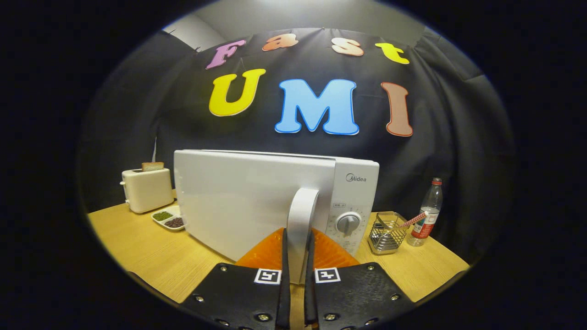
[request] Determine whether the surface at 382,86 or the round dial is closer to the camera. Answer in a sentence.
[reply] Out of the surface at 382,86 and the round dial, closest to the camera is the round dial.
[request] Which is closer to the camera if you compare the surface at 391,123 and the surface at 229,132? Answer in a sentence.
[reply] In the depth comparison of the surface at 391,123 and the surface at 229,132, the closer one is the surface at 391,123.
